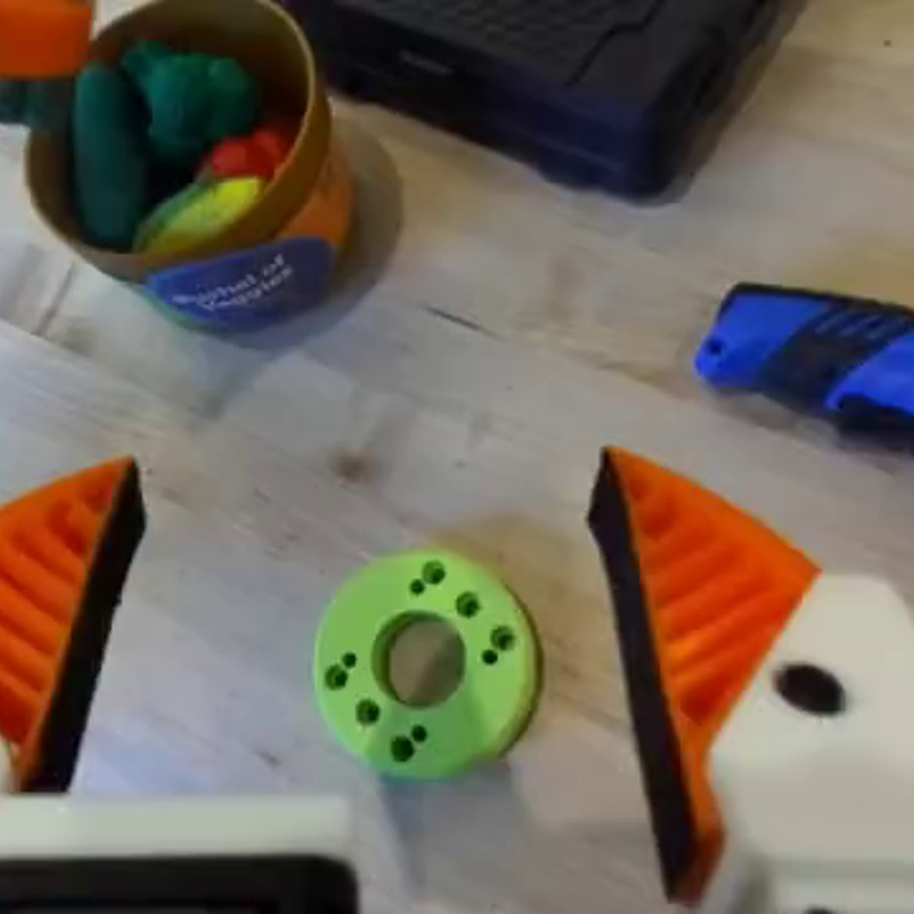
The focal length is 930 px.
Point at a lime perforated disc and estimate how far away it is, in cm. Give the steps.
Pixel: (425, 663)
Edge pixels: (425, 552), (425, 778)
Size in the image = 778 - 552 = 226 px
Physical size ≈ 8.7 cm
Depth = focal length × physical size / size in the image = 930 × 8.7 / 226 = 35.8 cm
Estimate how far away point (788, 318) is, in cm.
35.1
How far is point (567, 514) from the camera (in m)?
0.39
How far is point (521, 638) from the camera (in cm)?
35.6
